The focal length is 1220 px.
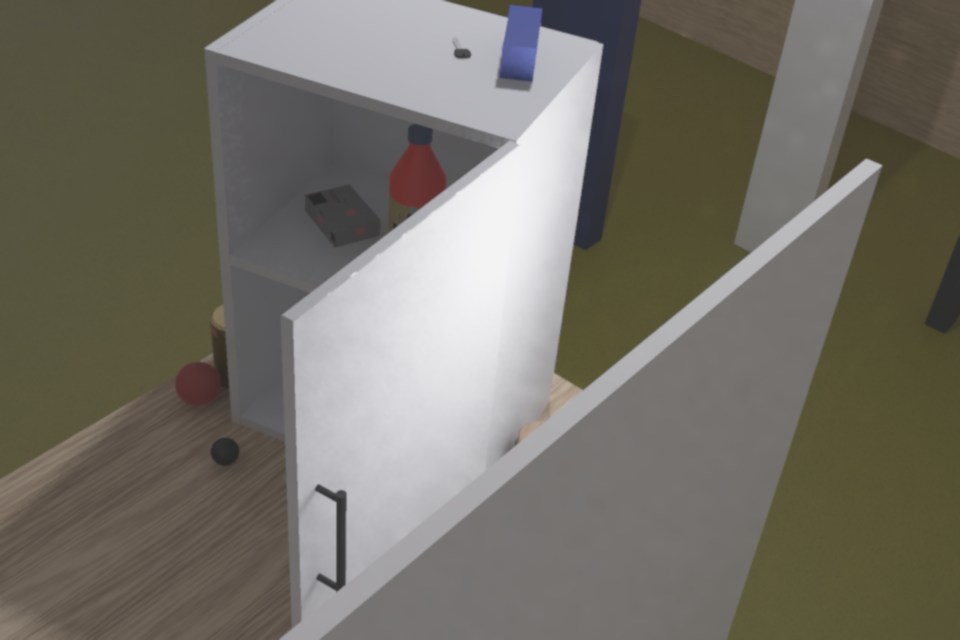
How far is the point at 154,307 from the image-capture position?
10.893 feet

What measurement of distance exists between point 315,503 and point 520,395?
52.6 centimetres

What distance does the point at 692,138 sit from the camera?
13.978 ft

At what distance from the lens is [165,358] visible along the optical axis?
10.374 feet

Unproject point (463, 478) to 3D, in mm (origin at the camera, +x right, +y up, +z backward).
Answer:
(-21, -202, -1551)

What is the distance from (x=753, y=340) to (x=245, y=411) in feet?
2.62

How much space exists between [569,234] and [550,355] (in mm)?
212

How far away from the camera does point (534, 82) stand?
1.41 metres

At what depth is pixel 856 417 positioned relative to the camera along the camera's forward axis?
10.444 feet

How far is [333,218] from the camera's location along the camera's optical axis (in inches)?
64.06

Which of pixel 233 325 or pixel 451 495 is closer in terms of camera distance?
pixel 451 495

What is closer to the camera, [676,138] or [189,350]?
[189,350]

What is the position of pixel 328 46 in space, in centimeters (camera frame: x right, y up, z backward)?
(-18.0, 32.4, -144.1)

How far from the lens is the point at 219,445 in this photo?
169.4cm

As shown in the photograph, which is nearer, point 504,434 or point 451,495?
point 451,495

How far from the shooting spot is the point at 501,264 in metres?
1.38

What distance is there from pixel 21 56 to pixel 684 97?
2406 millimetres
